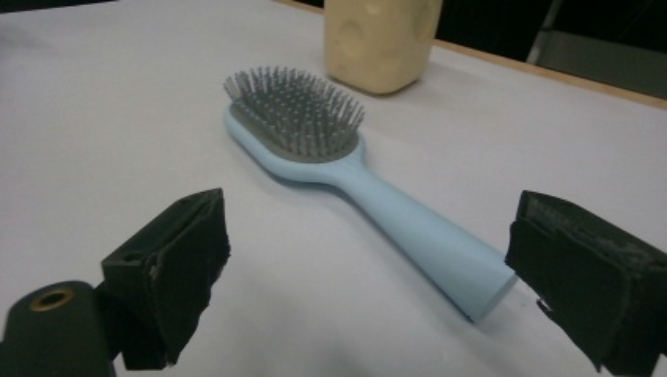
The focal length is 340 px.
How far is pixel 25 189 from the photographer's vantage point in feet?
0.647

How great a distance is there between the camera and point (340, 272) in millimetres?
165

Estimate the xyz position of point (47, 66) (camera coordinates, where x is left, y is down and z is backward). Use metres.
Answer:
(0.272, -0.117, -0.324)

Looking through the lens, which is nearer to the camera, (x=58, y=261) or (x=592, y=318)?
(x=592, y=318)

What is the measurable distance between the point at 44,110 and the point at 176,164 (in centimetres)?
13.9

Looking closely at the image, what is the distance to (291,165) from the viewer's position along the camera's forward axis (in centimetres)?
19.9

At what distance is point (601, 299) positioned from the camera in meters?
0.065

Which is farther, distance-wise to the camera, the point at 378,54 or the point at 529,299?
the point at 378,54

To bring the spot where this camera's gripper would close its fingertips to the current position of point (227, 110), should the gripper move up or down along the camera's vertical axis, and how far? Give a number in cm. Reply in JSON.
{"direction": "up", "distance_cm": 6.3}

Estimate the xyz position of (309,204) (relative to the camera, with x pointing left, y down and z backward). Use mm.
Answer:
(13, 9, -199)

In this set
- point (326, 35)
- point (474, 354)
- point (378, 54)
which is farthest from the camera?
point (326, 35)

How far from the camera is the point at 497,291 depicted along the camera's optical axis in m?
0.134

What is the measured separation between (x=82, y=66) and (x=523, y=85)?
441mm

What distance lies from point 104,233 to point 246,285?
0.083m

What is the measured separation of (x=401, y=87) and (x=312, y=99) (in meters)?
0.120

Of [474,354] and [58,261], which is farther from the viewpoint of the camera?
[58,261]

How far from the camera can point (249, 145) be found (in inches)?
8.67

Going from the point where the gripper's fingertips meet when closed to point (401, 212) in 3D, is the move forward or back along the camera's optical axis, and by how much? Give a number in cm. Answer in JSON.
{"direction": "forward", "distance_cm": 5.6}

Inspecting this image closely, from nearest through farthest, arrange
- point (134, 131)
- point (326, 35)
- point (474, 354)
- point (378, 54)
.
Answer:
1. point (474, 354)
2. point (134, 131)
3. point (378, 54)
4. point (326, 35)

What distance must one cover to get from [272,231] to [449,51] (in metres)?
0.350

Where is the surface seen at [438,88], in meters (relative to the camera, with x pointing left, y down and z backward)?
(-0.103, -0.098, -0.332)

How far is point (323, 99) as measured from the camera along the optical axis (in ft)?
0.764

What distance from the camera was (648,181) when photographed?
0.761ft

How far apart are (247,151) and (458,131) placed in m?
0.164

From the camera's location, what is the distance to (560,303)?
7.5 centimetres

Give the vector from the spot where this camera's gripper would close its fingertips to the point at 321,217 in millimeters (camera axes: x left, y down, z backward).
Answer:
(15, 8, -80)

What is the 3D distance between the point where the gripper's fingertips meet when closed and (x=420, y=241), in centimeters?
5.8
